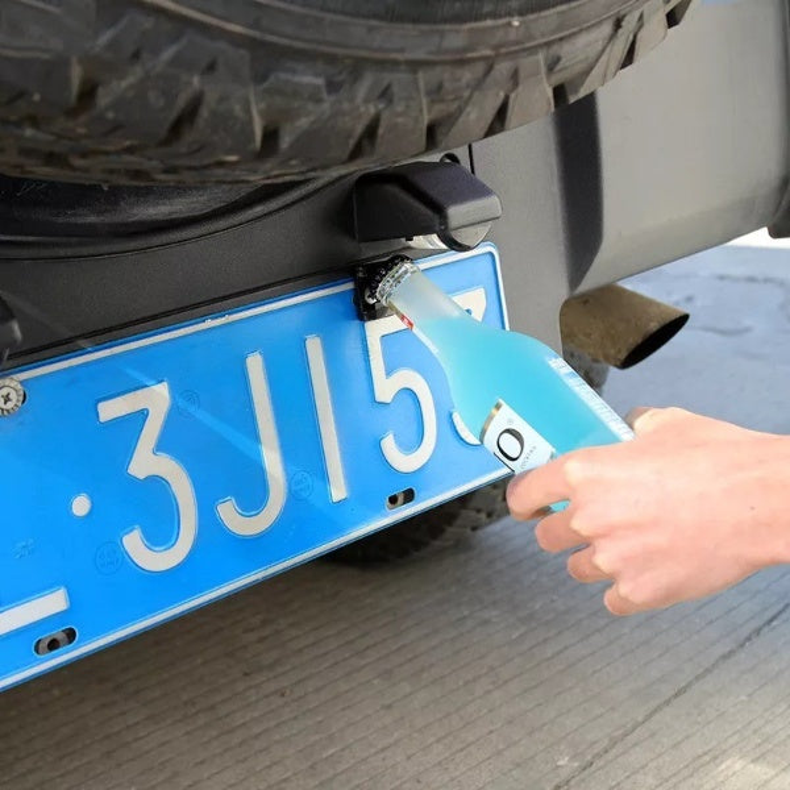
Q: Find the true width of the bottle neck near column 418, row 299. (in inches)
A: 1.2 inches.
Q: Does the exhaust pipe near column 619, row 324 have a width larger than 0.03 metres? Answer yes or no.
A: Yes.
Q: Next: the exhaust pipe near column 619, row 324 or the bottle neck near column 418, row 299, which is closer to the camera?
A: The bottle neck.
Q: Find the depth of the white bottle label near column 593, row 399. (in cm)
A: 98.4 centimetres.
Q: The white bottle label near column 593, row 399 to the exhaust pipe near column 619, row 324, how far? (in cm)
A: 47.5 centimetres.
